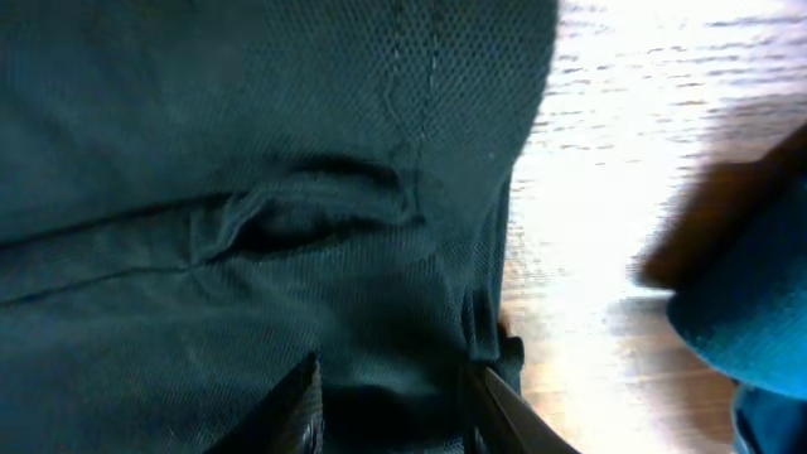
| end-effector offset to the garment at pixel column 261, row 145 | Left: 2 centimeters, up: 5 centimeters, back: 0 centimeters. |
